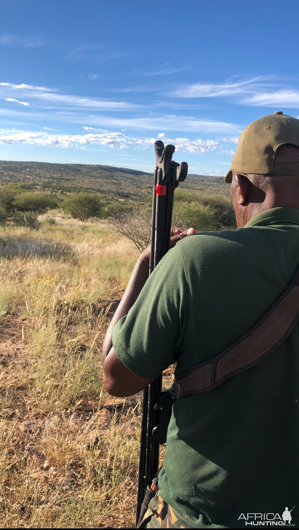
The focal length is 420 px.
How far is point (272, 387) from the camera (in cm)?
73.6
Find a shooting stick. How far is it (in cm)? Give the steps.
Pixel: (157, 252)
Endpoints: (136, 524), (168, 145)
Size in the image = √((168 - 136)² + (524 - 145)²) = 380 px
True size ≈ 90.0 cm
Depth = focal length × true size / size in the image = 420 × 90.0 / 380 = 99.5 cm
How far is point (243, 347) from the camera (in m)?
0.716
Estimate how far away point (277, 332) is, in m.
0.720
